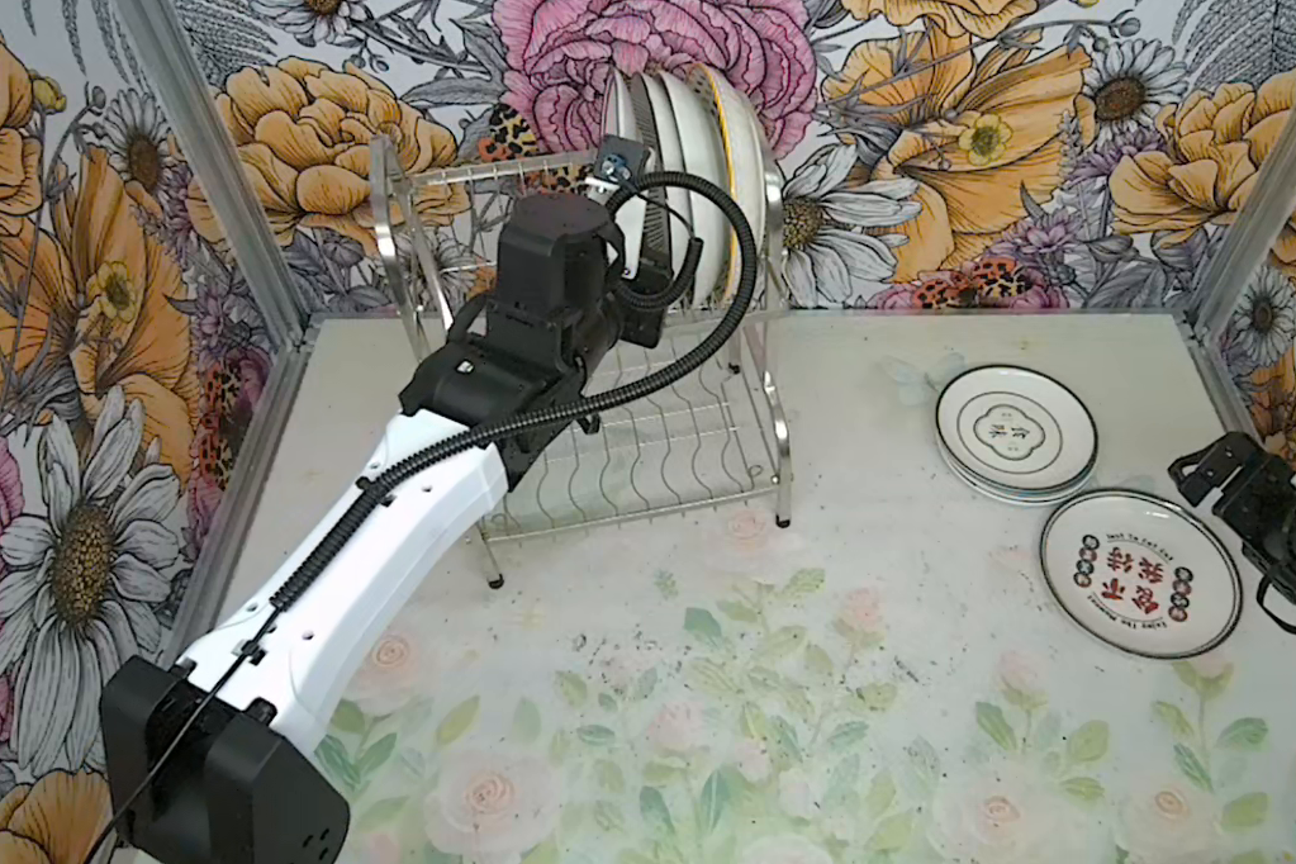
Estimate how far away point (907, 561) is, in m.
1.012
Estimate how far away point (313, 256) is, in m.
1.209
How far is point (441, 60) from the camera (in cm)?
100.9
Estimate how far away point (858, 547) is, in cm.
102.1
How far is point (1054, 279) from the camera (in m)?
1.248
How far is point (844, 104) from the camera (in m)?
1.049
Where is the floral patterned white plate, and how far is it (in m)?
(1124, 563), 1.008 m
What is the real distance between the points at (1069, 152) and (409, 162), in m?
0.754
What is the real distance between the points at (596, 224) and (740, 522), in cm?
53.6
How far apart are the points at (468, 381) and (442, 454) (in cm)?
5.5
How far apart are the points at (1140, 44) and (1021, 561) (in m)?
0.551
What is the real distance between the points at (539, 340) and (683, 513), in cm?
43.8
